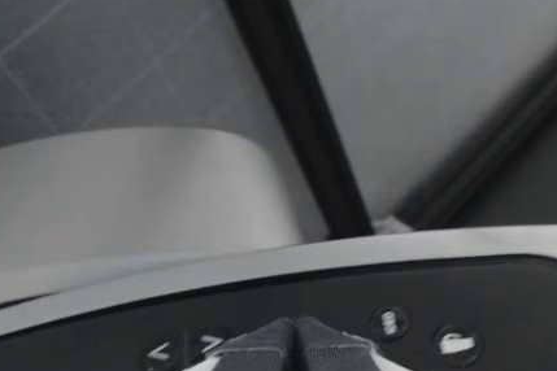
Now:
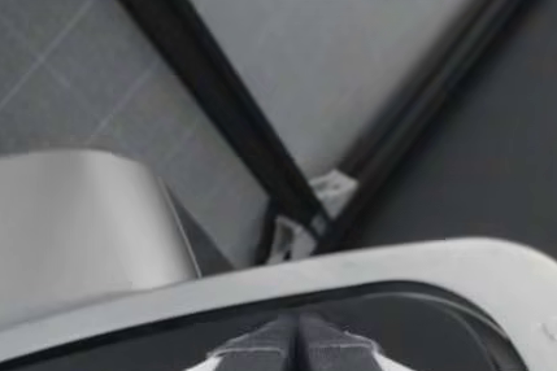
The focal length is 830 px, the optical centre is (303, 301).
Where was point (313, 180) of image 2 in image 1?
[371, 220]
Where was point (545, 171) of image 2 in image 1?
out of view
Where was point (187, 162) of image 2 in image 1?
hidden
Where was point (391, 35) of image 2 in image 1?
[460, 94]
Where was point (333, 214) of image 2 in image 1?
hidden
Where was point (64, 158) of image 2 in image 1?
[197, 135]
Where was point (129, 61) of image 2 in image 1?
[230, 77]
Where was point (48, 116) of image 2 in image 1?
[151, 117]
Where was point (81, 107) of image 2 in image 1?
[181, 114]
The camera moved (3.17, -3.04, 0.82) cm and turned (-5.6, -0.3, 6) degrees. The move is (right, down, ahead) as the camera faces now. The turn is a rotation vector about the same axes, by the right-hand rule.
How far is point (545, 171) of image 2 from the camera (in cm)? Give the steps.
Same point in image 1: out of view, so can't triangulate
Estimated depth ≈ 48.8 cm
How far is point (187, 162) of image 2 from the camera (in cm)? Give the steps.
Same point in image 1: hidden, so can't triangulate
Estimated depth ≈ 41.7 cm
